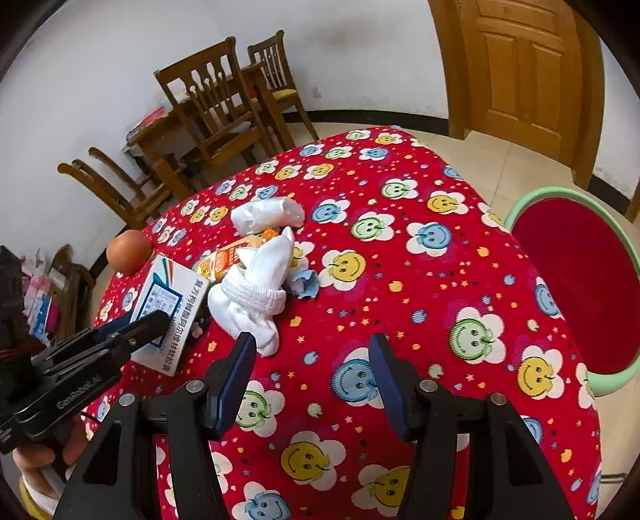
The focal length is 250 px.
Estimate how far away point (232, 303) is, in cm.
15.3
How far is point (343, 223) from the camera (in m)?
0.216
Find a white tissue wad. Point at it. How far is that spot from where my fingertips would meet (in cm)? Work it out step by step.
Where the fingertips would meet: at (316, 341), depth ≈ 12.9 cm
White tissue wad: at (252, 217), depth ≈ 23.1 cm
Forward = object depth - fingertip depth = 23.1 - 12.9 = 10.2 cm
Right of the fingertips ≈ -6.1 cm
Down from the fingertips ≈ -9.1 cm
Total distance = √(forward² + right² + down²) = √(10.2² + (-6.1)² + (-9.1)²) = 15.0 cm
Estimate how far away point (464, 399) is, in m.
0.068
